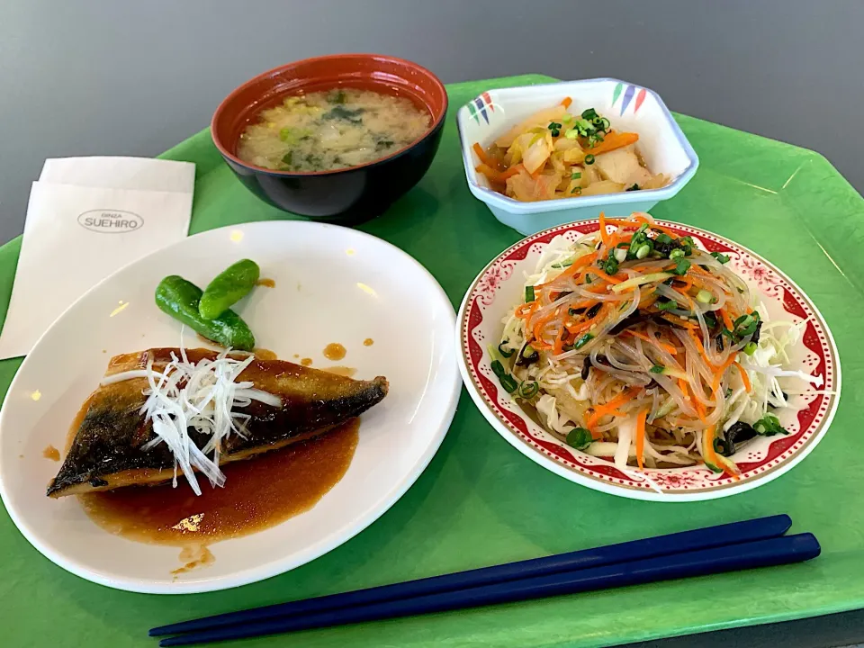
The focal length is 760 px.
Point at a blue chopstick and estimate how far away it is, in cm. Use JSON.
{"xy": [505, 573], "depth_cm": 27.0}
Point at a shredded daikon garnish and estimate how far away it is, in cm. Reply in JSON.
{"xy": [197, 408], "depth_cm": 31.6}
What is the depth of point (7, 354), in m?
0.365
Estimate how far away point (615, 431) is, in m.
0.286
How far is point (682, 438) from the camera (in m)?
0.287
